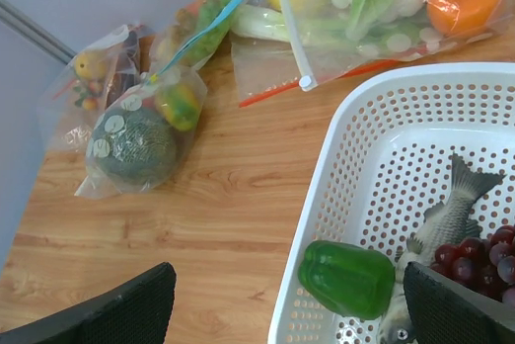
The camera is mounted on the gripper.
Checking: how far is the glossy pepper located at 350,279 from my camera right now in centimeters?
Answer:
34.4cm.
Any idea how far the dull grey-green bumpy ball located at 131,147 is from the glossy pepper located at 350,279 in centimeters?
Answer:
About 36.2cm apart.
Do you know how wide the glossy pepper located at 350,279 is in centimeters?
Answer:
About 9.0cm, judging by the image.
Distance of the dull grey-green bumpy ball from the lens in centimeters?
Answer:
Estimated at 52.5cm.
